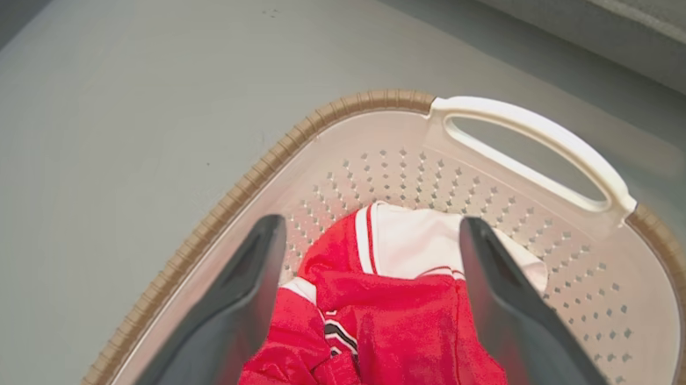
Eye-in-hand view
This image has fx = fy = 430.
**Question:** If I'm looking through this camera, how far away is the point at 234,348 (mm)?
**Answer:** 75 millimetres

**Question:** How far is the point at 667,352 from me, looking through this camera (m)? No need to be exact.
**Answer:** 0.19 metres

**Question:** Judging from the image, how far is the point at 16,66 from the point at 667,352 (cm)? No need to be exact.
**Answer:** 64 centimetres

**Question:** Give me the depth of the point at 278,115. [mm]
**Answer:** 428 millimetres

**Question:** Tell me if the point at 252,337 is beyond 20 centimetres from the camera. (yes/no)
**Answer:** No

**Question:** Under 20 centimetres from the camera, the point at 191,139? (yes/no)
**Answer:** No

